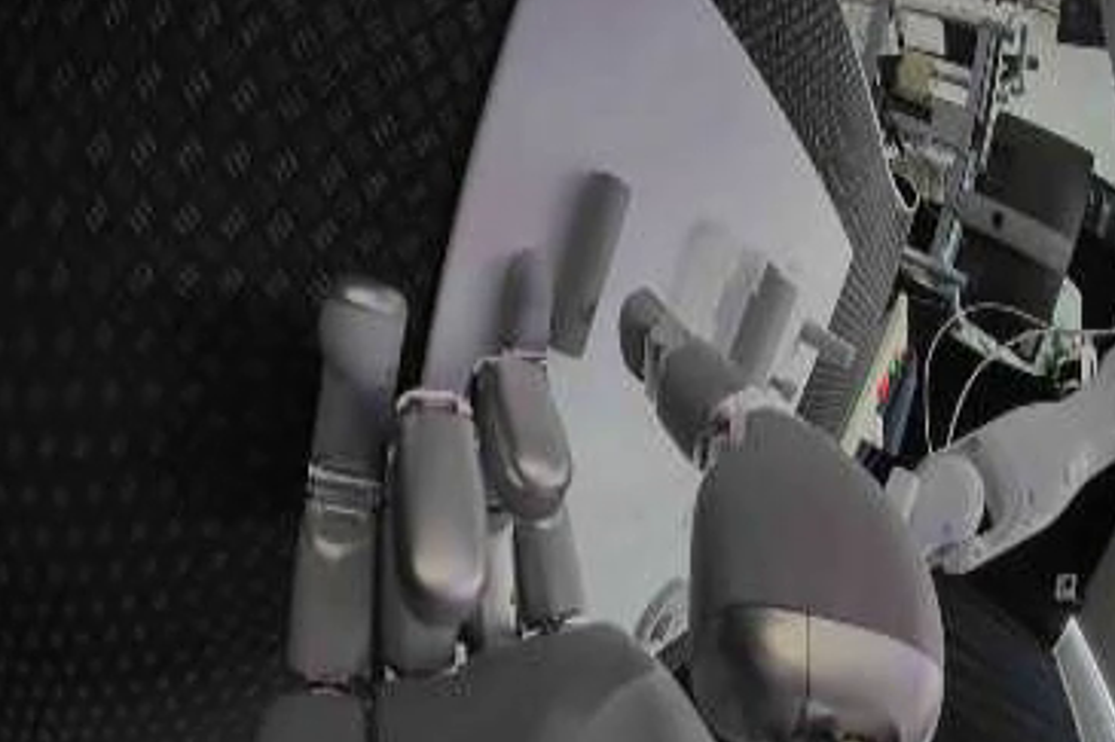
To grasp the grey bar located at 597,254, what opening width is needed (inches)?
0.7 inches.
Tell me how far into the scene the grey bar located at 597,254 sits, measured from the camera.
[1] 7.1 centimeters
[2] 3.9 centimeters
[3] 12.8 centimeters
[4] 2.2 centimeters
3
